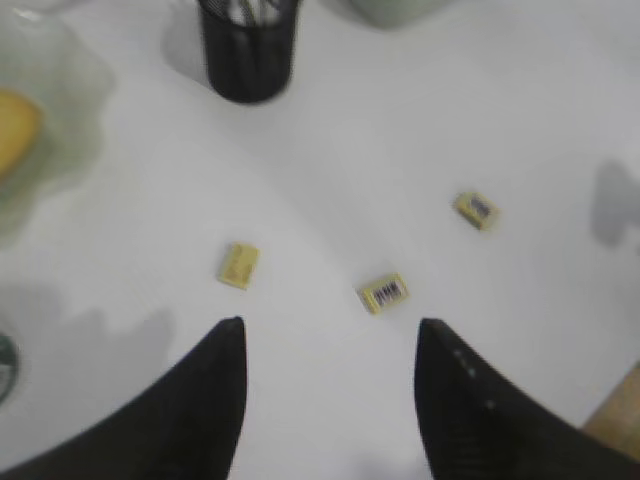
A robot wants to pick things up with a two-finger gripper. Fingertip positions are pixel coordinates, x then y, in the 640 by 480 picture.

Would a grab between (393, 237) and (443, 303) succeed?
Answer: No

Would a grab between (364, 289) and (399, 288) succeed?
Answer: No

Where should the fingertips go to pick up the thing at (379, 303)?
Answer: [[370, 271], [397, 319]]

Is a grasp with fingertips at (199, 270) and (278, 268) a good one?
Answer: Yes

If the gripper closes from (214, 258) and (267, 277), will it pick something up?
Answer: Yes

